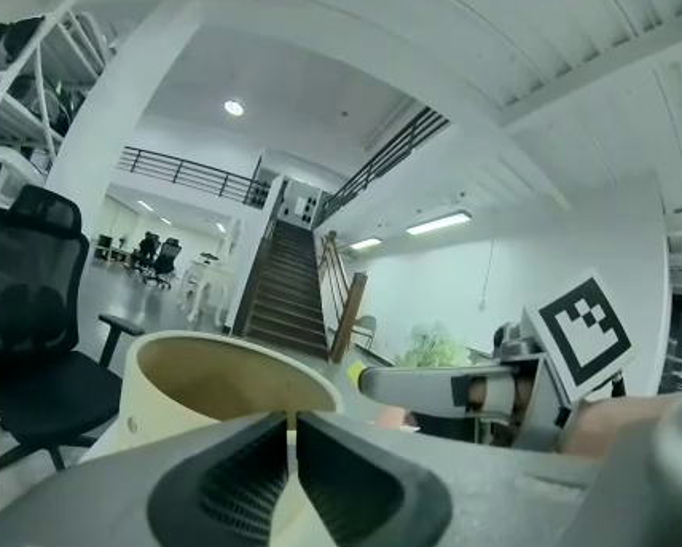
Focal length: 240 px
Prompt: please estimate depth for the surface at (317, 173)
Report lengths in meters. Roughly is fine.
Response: 6.2 m.

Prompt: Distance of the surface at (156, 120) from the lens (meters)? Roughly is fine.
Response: 4.6 m.

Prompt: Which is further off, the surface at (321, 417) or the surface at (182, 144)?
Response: The surface at (182, 144).

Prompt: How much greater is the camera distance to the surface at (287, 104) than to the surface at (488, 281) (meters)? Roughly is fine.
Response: 2.3 m.

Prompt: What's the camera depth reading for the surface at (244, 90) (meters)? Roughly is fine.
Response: 4.6 m.

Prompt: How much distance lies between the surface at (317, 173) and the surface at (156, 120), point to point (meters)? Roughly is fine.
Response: 4.6 m.

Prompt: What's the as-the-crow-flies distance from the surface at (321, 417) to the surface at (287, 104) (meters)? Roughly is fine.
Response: 6.6 m.

